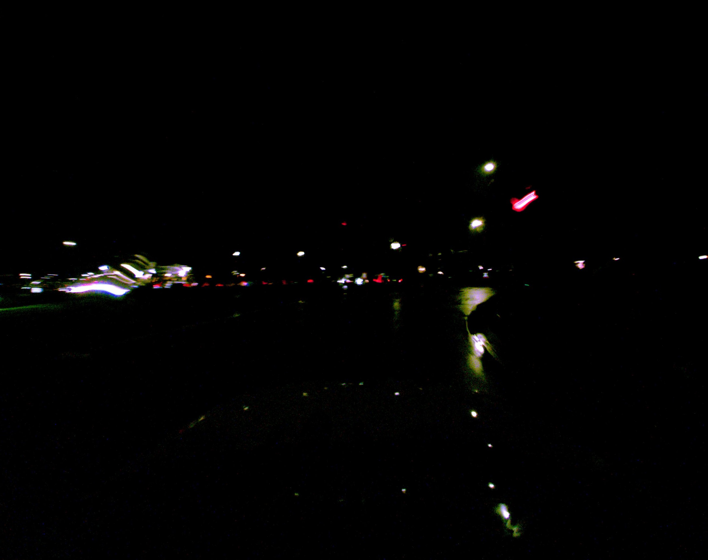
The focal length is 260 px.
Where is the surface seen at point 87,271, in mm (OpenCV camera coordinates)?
(-36002, -954, 35118)

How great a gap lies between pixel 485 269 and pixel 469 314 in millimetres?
39730

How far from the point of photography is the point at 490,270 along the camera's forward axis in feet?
148

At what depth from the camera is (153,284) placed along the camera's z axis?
57.7m

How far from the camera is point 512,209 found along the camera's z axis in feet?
16.7

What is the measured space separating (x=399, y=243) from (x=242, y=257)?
26.6 meters

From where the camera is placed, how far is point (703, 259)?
7.51m

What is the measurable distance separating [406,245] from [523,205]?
40970 millimetres

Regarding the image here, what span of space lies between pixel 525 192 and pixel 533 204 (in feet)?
0.94

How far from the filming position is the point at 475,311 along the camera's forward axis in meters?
9.82

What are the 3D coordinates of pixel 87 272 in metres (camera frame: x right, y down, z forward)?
(-36.02, -0.79, 35.17)

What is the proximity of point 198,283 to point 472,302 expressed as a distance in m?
67.2

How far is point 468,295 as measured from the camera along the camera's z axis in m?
18.1

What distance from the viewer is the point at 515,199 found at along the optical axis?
199 inches

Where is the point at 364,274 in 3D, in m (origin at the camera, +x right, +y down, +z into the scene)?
(0.97, -0.66, 45.70)

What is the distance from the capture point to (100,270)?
3596cm

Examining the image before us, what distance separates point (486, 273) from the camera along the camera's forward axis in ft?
149
